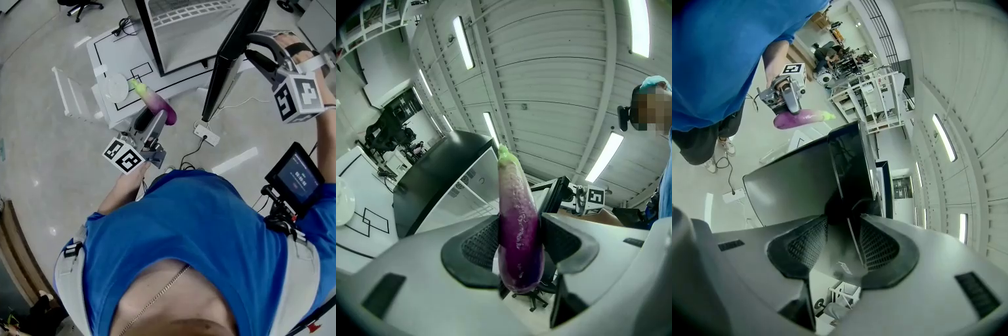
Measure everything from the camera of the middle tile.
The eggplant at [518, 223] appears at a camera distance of 84 mm.
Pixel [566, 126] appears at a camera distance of 1572 mm.
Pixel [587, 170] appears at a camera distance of 1853 mm.
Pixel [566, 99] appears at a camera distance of 1213 mm.
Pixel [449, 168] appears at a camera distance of 306 mm.
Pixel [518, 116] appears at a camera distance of 2116 mm.
